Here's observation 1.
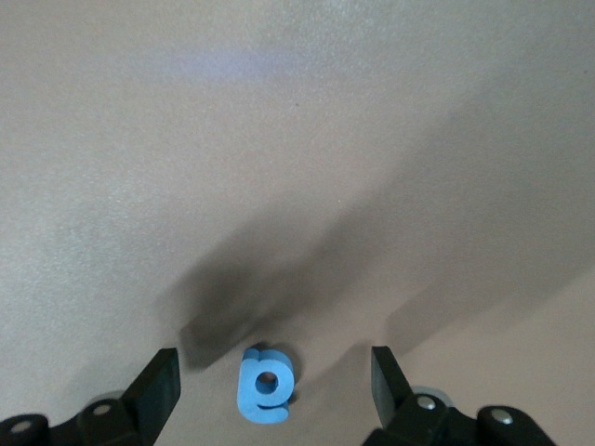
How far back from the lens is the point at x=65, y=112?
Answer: Approx. 12.9 centimeters.
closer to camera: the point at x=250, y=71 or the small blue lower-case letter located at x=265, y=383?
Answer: The point at x=250, y=71.
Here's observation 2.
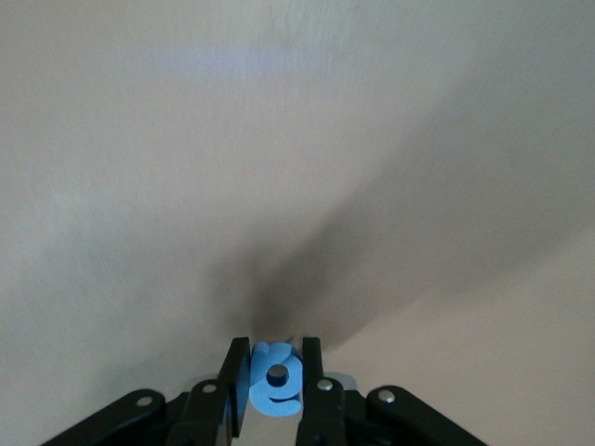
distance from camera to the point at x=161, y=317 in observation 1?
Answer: Approx. 15.1 centimeters.
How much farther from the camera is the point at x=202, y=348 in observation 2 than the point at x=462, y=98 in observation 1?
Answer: 3.2 centimeters.
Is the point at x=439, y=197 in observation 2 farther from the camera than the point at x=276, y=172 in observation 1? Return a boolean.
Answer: True
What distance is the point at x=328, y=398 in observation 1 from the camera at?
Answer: Approx. 16.7 centimeters.
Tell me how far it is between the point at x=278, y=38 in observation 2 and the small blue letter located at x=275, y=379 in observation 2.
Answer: Approx. 14.1 centimeters.
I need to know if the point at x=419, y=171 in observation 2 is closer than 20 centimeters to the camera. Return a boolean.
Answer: True
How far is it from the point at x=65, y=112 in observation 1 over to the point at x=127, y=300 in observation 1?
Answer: Approx. 7.6 centimeters.
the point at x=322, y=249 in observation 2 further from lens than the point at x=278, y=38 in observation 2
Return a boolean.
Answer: True
